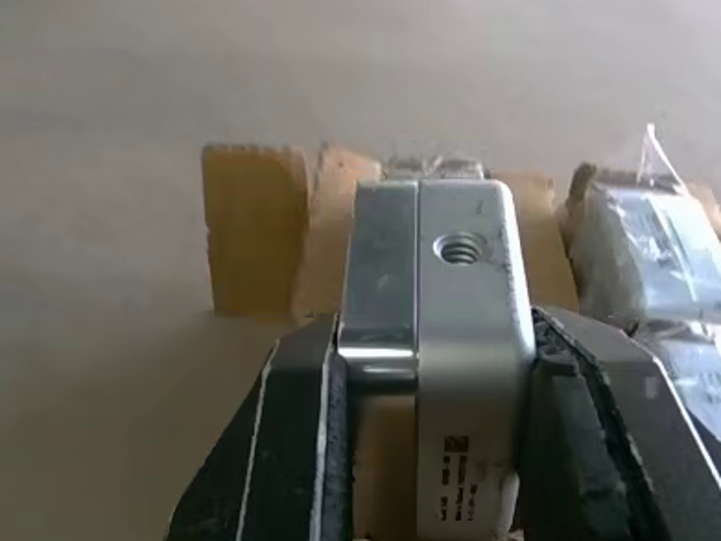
Between the spot at pixel (596, 423) and the spot at pixel (227, 156), the lens is nearest to the spot at pixel (596, 423).
The distance from the camera to the spot at pixel (439, 388) is eight centimetres.
The distance between the camera and the spot at pixel (340, 152) comes out to fifteen centimetres.
The camera sees the spot at pixel (710, 274) at a depth of thirteen centimetres.
Looking through the camera, the spot at pixel (362, 431) is about eight centimetres away.
Along the camera's viewing axis, the spot at pixel (662, 24) is thirty-four centimetres out.
